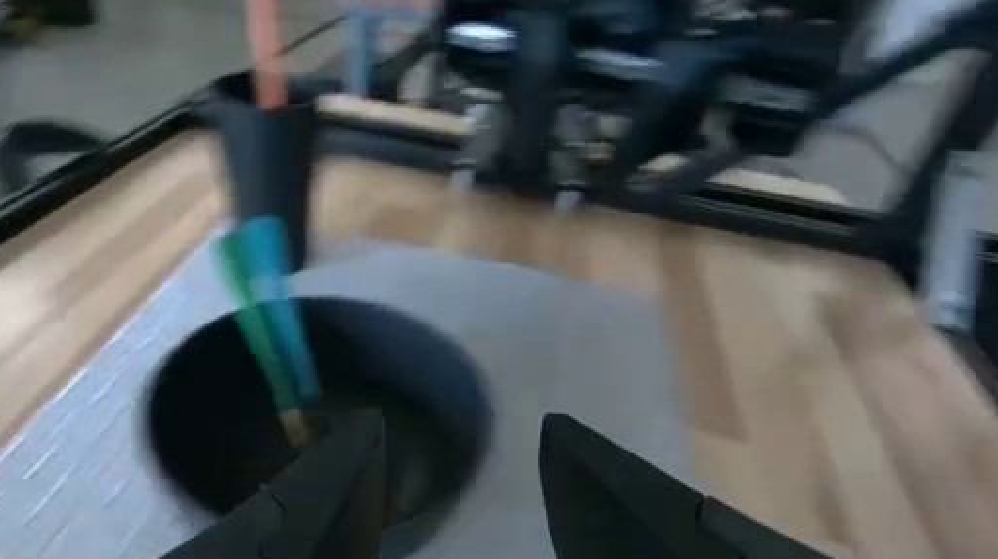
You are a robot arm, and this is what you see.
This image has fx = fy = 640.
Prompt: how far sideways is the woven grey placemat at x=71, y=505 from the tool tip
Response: left by 178 mm

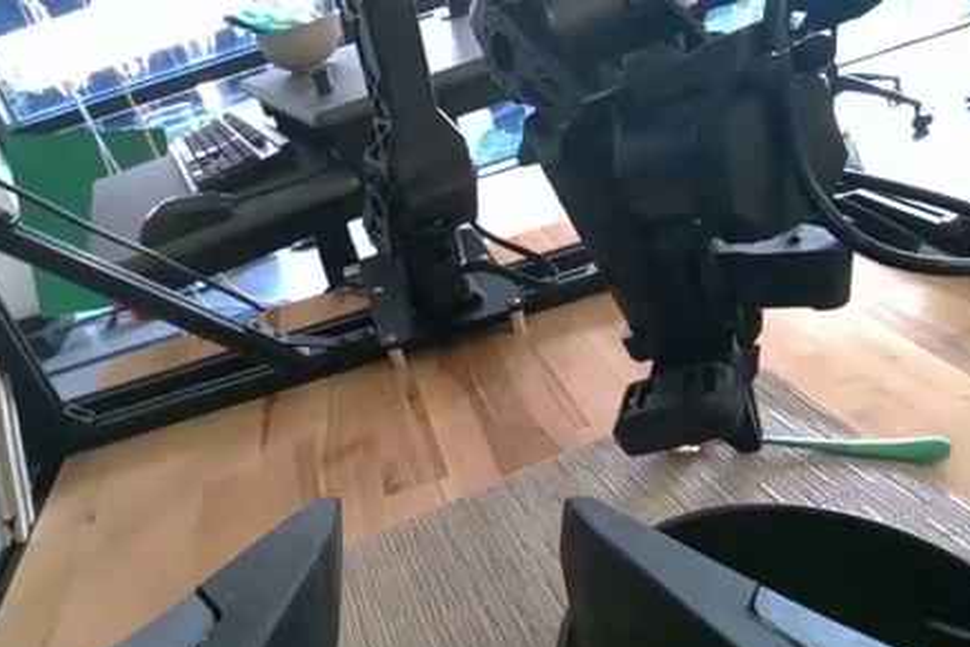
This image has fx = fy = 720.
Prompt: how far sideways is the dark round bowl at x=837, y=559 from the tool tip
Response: right by 159 mm

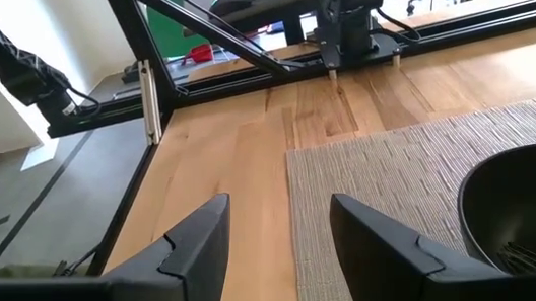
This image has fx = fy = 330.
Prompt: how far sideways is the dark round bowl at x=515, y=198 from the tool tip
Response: right by 191 mm

